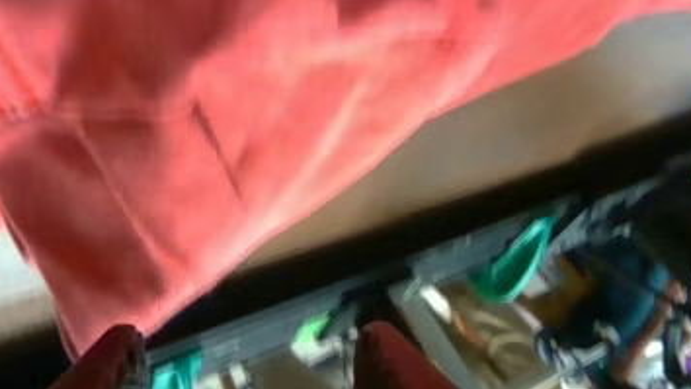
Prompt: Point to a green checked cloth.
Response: I can't answer that: there isn't a green checked cloth in the photo.

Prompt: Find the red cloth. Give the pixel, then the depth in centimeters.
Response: column 209, row 34, 13.2 cm

